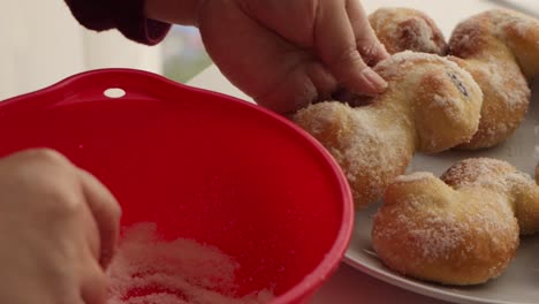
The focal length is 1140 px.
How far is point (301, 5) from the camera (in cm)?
62.4
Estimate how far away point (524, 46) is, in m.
0.683
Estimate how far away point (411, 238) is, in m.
0.543
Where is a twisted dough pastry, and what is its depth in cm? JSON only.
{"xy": [396, 121], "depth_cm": 60.5}
